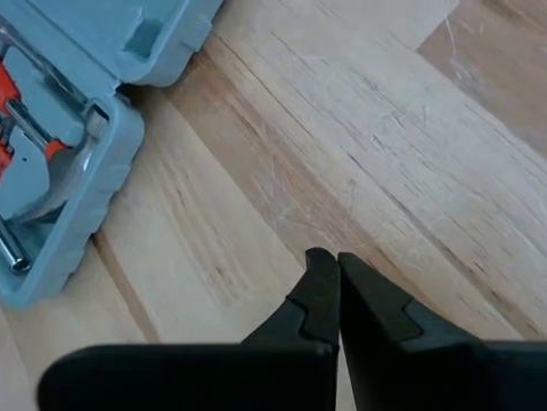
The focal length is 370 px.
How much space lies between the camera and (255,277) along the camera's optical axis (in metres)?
0.157

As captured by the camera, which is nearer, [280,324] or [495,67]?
[280,324]

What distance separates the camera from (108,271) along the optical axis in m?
0.199

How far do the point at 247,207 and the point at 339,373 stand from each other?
7.5cm

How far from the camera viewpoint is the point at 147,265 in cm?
18.6

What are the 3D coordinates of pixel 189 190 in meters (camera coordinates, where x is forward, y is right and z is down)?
(0.177, -0.038, -0.007)

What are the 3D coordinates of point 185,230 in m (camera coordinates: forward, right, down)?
(0.176, -0.040, 0.011)

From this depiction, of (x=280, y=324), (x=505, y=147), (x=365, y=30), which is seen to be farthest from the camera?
(x=365, y=30)

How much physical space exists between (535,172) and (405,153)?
0.041 meters

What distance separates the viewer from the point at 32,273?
0.629 ft

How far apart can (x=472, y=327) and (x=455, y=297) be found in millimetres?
11

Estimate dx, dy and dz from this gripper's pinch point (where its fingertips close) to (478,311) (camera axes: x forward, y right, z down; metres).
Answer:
(0.008, 0.047, 0.016)

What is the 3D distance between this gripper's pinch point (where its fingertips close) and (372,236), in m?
0.032

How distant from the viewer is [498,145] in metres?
0.115

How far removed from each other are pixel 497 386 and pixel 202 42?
172 mm

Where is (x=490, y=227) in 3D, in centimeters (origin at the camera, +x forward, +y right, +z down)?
(11.5, 7.1, 0.7)

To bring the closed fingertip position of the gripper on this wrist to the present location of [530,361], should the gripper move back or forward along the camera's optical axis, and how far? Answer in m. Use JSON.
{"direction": "back", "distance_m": 0.075}

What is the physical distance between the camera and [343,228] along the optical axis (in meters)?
0.139

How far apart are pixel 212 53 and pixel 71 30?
0.223 ft

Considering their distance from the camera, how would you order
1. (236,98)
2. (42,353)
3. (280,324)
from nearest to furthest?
(280,324)
(236,98)
(42,353)

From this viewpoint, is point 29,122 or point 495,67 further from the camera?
point 29,122

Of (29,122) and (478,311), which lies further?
(29,122)

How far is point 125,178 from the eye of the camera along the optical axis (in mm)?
197

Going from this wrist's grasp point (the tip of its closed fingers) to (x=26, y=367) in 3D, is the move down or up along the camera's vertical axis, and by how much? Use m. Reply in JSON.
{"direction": "down", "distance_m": 0.075}

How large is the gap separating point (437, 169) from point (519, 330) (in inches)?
2.27

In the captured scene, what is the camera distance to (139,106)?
19.6cm

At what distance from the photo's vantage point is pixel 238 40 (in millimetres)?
168
